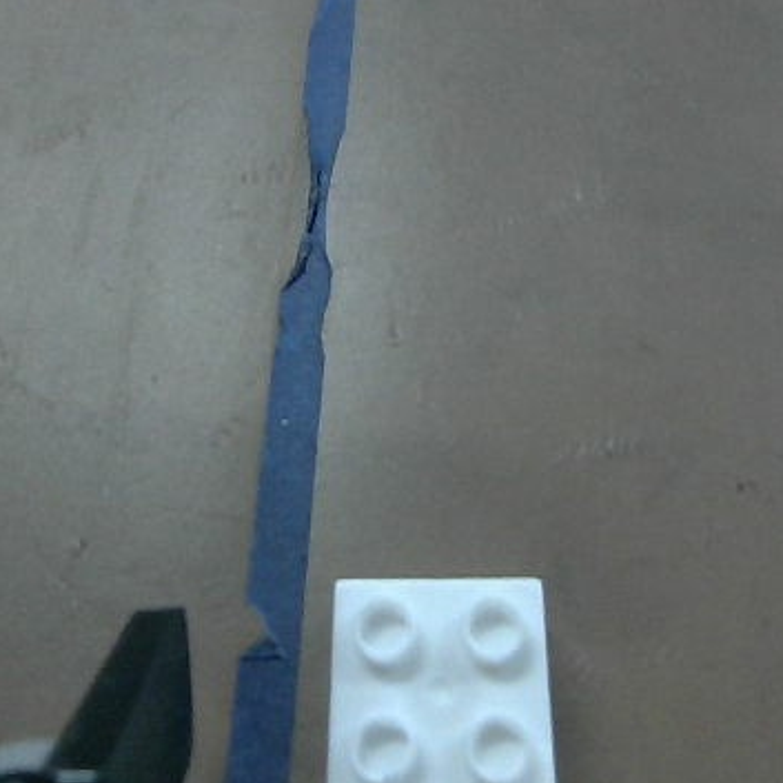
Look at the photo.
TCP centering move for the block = 0.9 centimeters left, 0.5 centimeters down
